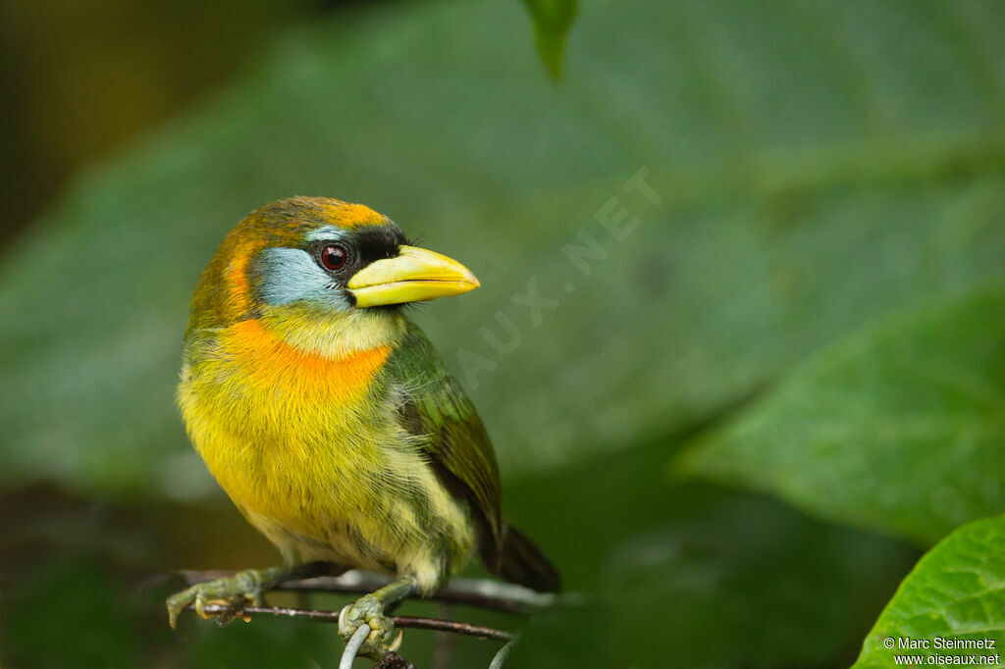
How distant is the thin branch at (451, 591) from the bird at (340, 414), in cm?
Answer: 4.2
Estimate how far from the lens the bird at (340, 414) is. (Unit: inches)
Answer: 11.6
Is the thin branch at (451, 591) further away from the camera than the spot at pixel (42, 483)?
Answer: no
